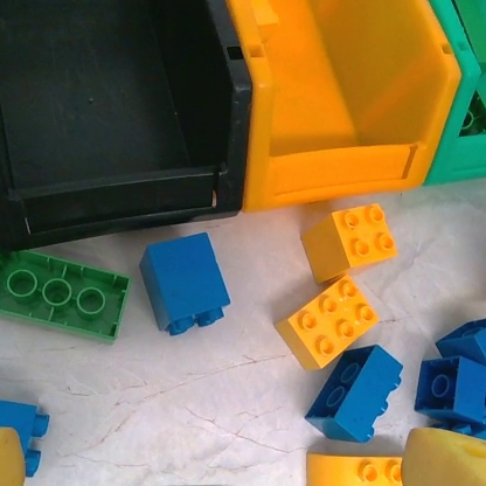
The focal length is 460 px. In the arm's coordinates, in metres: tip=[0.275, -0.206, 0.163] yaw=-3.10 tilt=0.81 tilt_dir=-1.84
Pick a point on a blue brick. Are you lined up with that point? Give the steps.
Blue brick: at (181, 272)
Spot straight below the gripper: (122, 440)
Offset right in the image ≈ 0.020 m
Offset up in the image ≈ 0.077 m
Image right, in the arm's axes = (cos(yaw), sin(yaw)) = (cos(-3.10), sin(-3.10)) = (-0.999, -0.042)
Image up, in the arm's axes = (-sin(yaw), cos(yaw)) = (0.042, -0.999)
Move = offset right * image right + offset up * image up = 0.020 * (-0.999, -0.042) + 0.077 * (0.042, -0.999) = (-0.017, -0.078) m
Target = tip + move = (0.275, -0.206) + (-0.017, -0.078) = (0.258, -0.284) m
Length of the move = sqrt((-0.017)^2 + (-0.078)^2) = 0.080 m
Lined up (within 0.02 m)? 0.080 >= 0.02, so no
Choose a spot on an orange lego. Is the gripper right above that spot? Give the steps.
Orange lego: at (318, 332)
Spot straight below the gripper: (122, 440)
Offset right in the image ≈ 0.098 m
Offset up in the image ≈ 0.054 m
Image right, in the arm's axes = (cos(yaw), sin(yaw)) = (cos(-3.10), sin(-3.10)) = (-0.999, -0.042)
Image up, in the arm's axes = (-sin(yaw), cos(yaw)) = (0.042, -0.999)
Move = offset right * image right + offset up * image up = 0.098 * (-0.999, -0.042) + 0.054 * (0.042, -0.999) = (-0.096, -0.058) m
Target = tip + move = (0.275, -0.206) + (-0.096, -0.058) = (0.179, -0.264) m
Length of the move = sqrt((-0.096)^2 + (-0.058)^2) = 0.112 m
Lined up (within 0.02 m)? 0.112 >= 0.02, so no
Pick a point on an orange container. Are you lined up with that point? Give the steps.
Orange container: at (354, 75)
Spot straight below the gripper: (122, 440)
Offset right in the image ≈ 0.136 m
Offset up in the image ≈ 0.226 m
Image right, in the arm's axes = (cos(yaw), sin(yaw)) = (cos(-3.10), sin(-3.10)) = (-0.999, -0.042)
Image up, in the arm's axes = (-sin(yaw), cos(yaw)) = (0.042, -0.999)
Move = offset right * image right + offset up * image up = 0.136 * (-0.999, -0.042) + 0.226 * (0.042, -0.999) = (-0.126, -0.231) m
Target = tip + move = (0.275, -0.206) + (-0.126, -0.231) = (0.149, -0.437) m
Length of the move = sqrt((-0.126)^2 + (-0.231)^2) = 0.263 m
Lined up (within 0.02 m)? 0.263 >= 0.02, so no
